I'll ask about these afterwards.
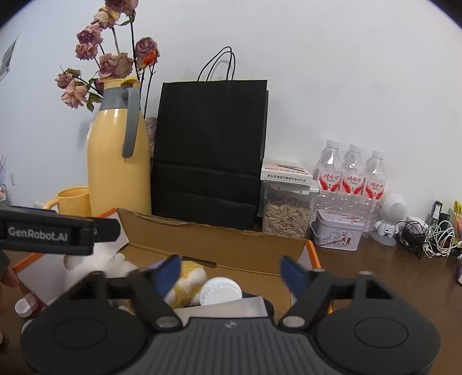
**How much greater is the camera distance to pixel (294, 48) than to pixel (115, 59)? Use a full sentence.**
Along the optical axis, pixel (294, 48) is offset behind pixel (115, 59) by 9.8 cm.

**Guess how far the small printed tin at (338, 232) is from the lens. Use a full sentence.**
The z-distance from the camera to the small printed tin at (338, 232) is 40.7 cm.

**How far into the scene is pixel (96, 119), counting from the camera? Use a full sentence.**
By my estimate, pixel (96, 119) is 33.5 cm from the camera.

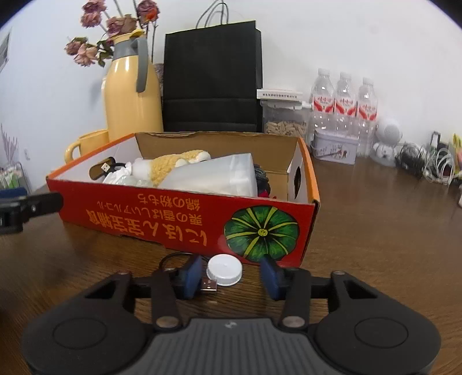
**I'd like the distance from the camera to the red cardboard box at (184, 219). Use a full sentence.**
The range from the camera to the red cardboard box at (184, 219) is 17.5 cm.

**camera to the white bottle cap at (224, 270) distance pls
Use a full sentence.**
Seen from the camera, the white bottle cap at (224, 270) lies at a depth of 16.3 cm.

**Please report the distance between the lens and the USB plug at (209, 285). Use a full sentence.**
Relative to the camera, the USB plug at (209, 285) sits at a depth of 16.0 cm.

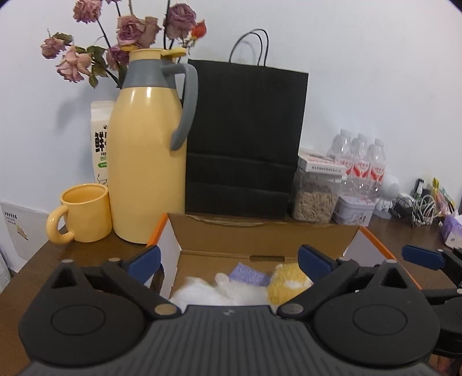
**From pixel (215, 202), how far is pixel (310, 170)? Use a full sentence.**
In the real scene, pixel (215, 202) and pixel (310, 170) are separated by 21.2 cm, point to point.

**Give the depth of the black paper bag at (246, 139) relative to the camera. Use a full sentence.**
The photo places the black paper bag at (246, 139) at a depth of 42.9 cm.

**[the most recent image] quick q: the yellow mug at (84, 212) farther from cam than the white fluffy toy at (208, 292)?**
yes

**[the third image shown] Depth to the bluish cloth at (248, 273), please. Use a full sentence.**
Seen from the camera, the bluish cloth at (248, 273) lies at a depth of 29.5 cm.

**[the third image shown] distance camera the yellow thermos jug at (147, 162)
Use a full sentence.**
The photo places the yellow thermos jug at (147, 162) at a depth of 29.3 cm.

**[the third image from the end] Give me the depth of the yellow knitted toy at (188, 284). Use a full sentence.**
Looking through the camera, the yellow knitted toy at (188, 284) is about 21.4 cm away.

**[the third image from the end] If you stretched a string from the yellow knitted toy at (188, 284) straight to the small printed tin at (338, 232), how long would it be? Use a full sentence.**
The distance of the yellow knitted toy at (188, 284) from the small printed tin at (338, 232) is about 33.2 cm.

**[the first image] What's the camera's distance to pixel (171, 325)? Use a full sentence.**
By my estimate, pixel (171, 325) is 5.4 cm from the camera.

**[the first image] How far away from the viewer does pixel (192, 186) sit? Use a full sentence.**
The camera depth at pixel (192, 186) is 47.6 cm.

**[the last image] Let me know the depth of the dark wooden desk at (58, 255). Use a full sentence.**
The distance between the lens and the dark wooden desk at (58, 255) is 26.1 cm.

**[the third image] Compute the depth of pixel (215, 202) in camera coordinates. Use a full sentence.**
Pixel (215, 202) is at a depth of 47.1 cm.

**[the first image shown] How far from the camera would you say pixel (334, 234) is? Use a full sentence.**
The distance from the camera to pixel (334, 234) comes out to 40.7 cm.

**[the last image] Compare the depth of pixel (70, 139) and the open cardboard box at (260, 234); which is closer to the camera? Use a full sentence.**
Of the two, pixel (70, 139) and the open cardboard box at (260, 234), the one nearest the camera is the open cardboard box at (260, 234).

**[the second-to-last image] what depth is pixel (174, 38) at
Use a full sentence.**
The depth of pixel (174, 38) is 41.5 cm.

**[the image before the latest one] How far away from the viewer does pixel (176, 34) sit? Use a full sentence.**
The distance from the camera to pixel (176, 34) is 40.9 cm.

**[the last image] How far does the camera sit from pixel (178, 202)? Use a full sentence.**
The z-distance from the camera to pixel (178, 202) is 35.2 cm.

